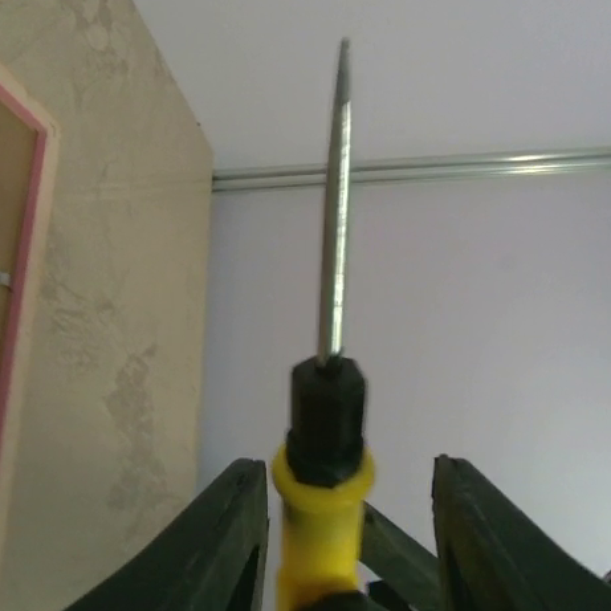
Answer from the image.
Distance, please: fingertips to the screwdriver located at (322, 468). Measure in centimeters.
The Euclidean distance from the gripper fingertips to the screwdriver located at (322, 468) is 1.2 centimeters.
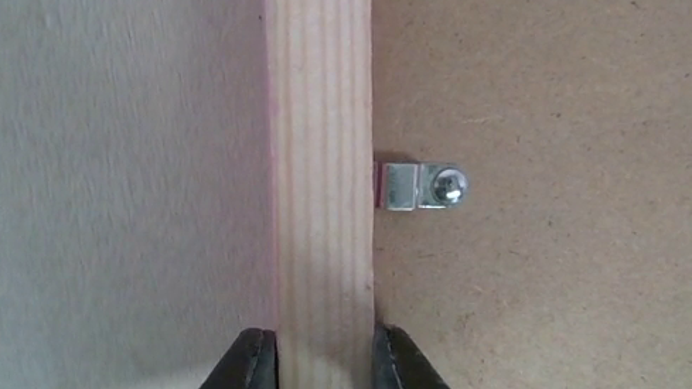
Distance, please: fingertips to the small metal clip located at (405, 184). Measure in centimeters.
The Euclidean distance from the gripper fingertips to the small metal clip located at (405, 184) is 3.4 centimeters.
